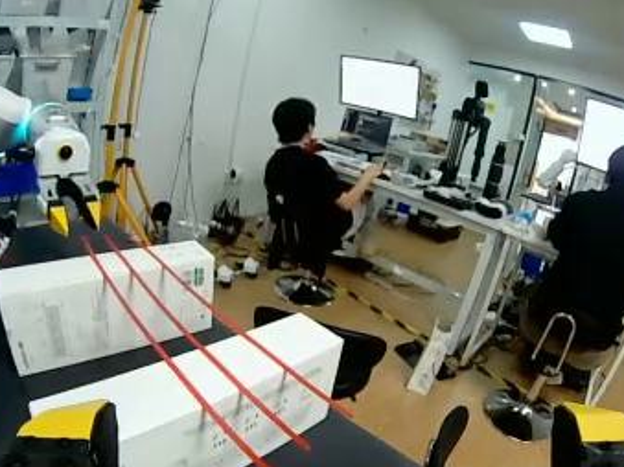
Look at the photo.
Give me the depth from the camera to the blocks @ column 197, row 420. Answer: 25 cm
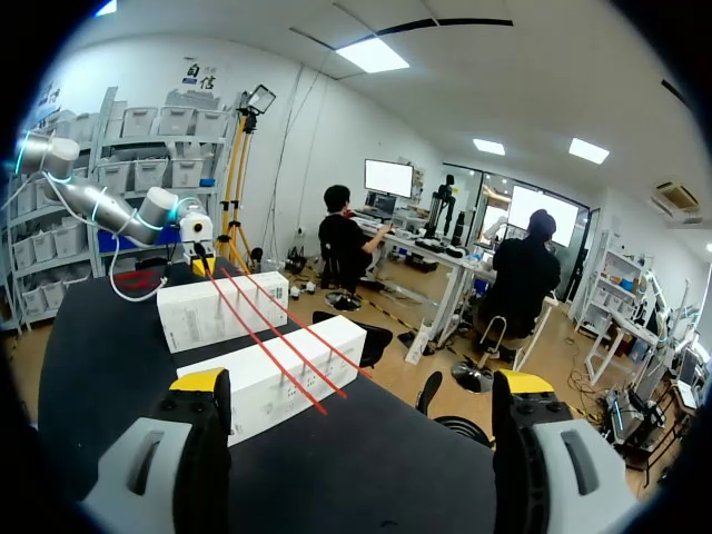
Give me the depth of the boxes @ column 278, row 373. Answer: 25 cm
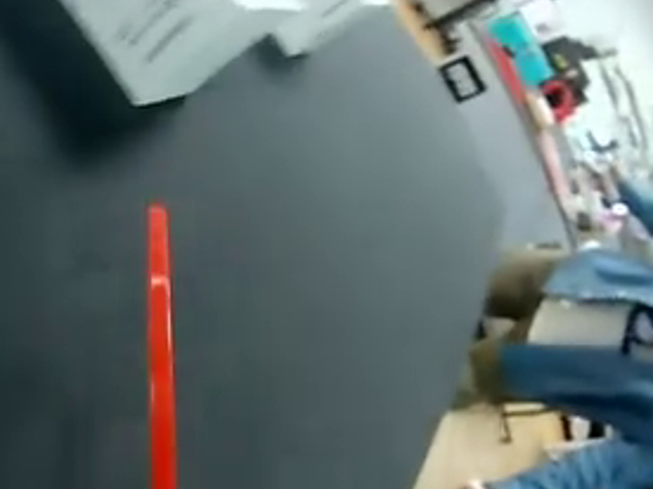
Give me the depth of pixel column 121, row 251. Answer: 26 cm
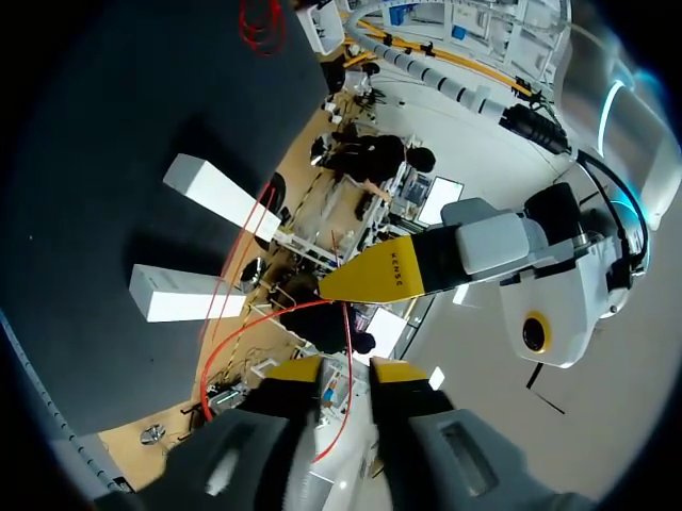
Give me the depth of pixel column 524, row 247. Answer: 7 cm
